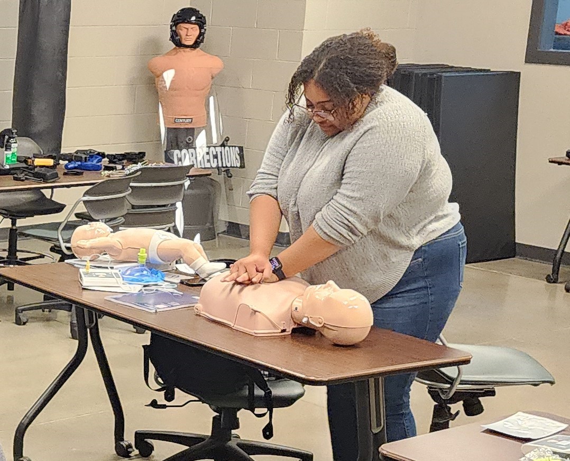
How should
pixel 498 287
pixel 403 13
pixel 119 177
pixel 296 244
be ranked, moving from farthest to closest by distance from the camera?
pixel 403 13
pixel 498 287
pixel 119 177
pixel 296 244

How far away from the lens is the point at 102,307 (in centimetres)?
262

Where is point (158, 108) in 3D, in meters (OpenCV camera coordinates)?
(-0.89, -0.86, 7.19)

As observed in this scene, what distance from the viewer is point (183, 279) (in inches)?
118

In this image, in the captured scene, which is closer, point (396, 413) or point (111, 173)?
point (396, 413)

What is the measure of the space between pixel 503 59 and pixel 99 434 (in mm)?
4710

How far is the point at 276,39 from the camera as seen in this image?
717 cm

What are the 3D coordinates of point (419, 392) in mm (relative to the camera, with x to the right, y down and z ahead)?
(575, 694, 4340)

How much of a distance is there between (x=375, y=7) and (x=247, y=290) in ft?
17.4

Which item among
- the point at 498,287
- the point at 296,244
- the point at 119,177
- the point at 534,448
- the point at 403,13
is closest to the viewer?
the point at 534,448

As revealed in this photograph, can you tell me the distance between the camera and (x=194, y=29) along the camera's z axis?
22.5 feet

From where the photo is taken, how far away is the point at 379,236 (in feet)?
8.48

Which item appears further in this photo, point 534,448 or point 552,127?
point 552,127

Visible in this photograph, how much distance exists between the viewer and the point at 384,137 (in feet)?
8.19

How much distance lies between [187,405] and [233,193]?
11.9ft

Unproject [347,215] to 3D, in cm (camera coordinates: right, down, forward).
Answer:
(15, -4, 247)

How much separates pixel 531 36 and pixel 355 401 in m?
5.27

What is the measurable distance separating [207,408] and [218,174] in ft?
11.8

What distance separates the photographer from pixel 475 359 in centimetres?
316

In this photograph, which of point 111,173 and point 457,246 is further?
point 111,173

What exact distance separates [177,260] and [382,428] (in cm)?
97

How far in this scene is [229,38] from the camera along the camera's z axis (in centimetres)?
749

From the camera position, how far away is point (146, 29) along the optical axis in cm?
735
